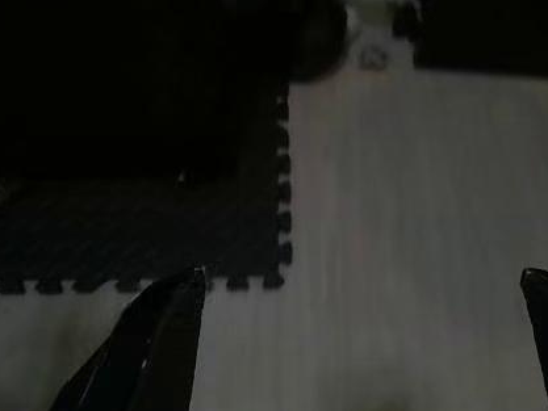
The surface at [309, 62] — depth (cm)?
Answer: Approximately 95.5 cm.
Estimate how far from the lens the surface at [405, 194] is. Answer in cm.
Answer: Roughly 89.9 cm.
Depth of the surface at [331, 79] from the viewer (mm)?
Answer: It's about 1016 mm away.
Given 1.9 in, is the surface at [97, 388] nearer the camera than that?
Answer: no
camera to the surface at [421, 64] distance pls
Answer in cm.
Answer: 100.1 cm, roughly.
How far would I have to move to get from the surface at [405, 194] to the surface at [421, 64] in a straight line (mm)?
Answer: Estimated: 277 mm.
